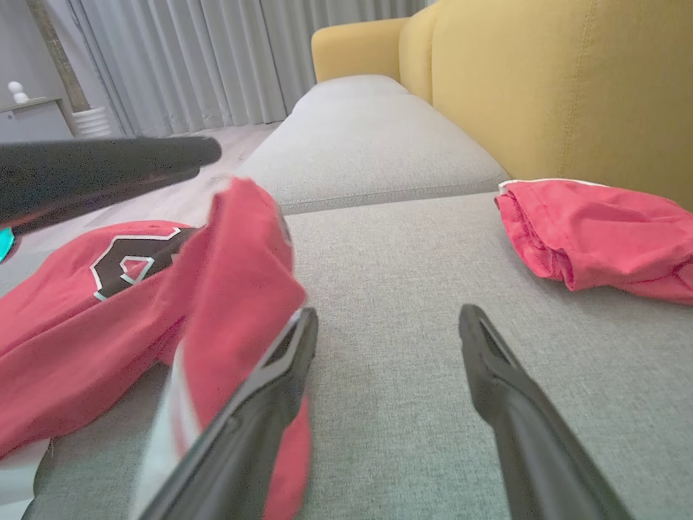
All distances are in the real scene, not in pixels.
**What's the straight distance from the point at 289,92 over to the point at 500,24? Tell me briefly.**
I'd say 3.11 m.

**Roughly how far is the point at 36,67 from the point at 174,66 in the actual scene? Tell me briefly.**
Around 1.02 m.

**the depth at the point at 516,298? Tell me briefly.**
The depth is 0.24 m.

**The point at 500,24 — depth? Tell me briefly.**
About 0.70 m from the camera.

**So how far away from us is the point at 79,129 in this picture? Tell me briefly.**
Approximately 2.74 m.

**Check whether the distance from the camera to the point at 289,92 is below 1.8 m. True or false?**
false

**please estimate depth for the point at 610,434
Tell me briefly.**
Estimated at 0.15 m.

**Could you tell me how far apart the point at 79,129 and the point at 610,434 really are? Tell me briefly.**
~3.44 m

